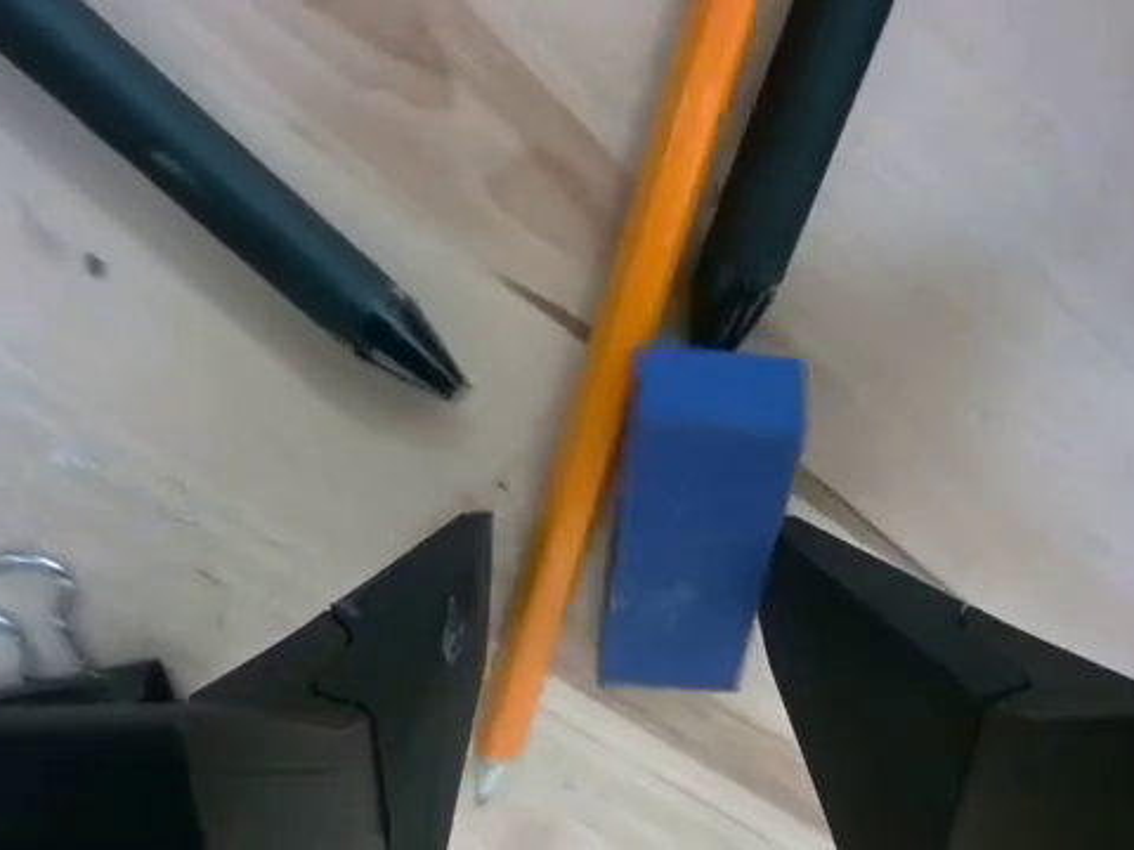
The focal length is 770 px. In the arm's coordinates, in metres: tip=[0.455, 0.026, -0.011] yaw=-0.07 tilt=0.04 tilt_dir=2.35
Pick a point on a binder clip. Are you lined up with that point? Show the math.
Binder clip: pixel (36, 638)
Where the gripper would land: (639, 555)
Error right in the picture ≈ -0.087 m
Error up in the picture ≈ -0.013 m
Picture right, in the arm's axes = (cos(yaw), sin(yaw)) = (cos(-0.07), sin(-0.07)) = (0.998, -0.070)
Picture up, in the arm's axes = (-sin(yaw), cos(yaw)) = (0.070, 0.998)
Move = error right × picture right + error up × picture up = -0.087 × (0.998, -0.070) + (-0.013) × (0.070, 0.998) = (-0.088, -0.007) m
Goal = tip + move = (0.455, 0.026) + (-0.088, -0.007) = (0.367, 0.019) m
Distance to move = √((-0.088)² + (-0.007)²) = 0.088 m
Lined up (within 0.02 m)? 0.088 ≥ 0.02, so no
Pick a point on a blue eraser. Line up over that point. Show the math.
Blue eraser: pixel (691, 520)
Where the gripper would land: (639, 555)
Error right in the picture ≈ 0.005 m
Error up in the picture ≈ 0.011 m
Picture right, in the arm's axes = (cos(yaw), sin(yaw)) = (cos(-0.07), sin(-0.07)) = (0.998, -0.070)
Picture up, in the arm's axes = (-sin(yaw), cos(yaw)) = (0.070, 0.998)
Move = error right × picture right + error up × picture up = 0.005 × (0.998, -0.070) + 0.011 × (0.070, 0.998) = (0.006, 0.011) m
Goal = tip + move = (0.455, 0.026) + (0.006, 0.011) = (0.461, 0.037) m
Distance to move = √(0.006² + 0.011²) = 0.013 m
Lined up to begin with (within 0.02 m)? 0.013 < 0.02, so yes
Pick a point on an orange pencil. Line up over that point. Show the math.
Orange pencil: pixel (627, 331)
Where the gripper would land: (639, 555)
Error right in the picture ≈ -0.003 m
Error up in the picture ≈ 0.033 m
Picture right, in the arm's axes = (cos(yaw), sin(yaw)) = (cos(-0.07), sin(-0.07)) = (0.998, -0.070)
Picture up, in the arm's axes = (-sin(yaw), cos(yaw)) = (0.070, 0.998)
Move = error right × picture right + error up × picture up = -0.003 × (0.998, -0.070) + 0.033 × (0.070, 0.998) = (-0.001, 0.033) m
Goal = tip + move = (0.455, 0.026) + (-0.001, 0.033) = (0.454, 0.059) m
Distance to move = √((-0.001)² + 0.033²) = 0.033 m
Lined up to begin with (within 0.02 m)? 0.033 ≥ 0.02, so no
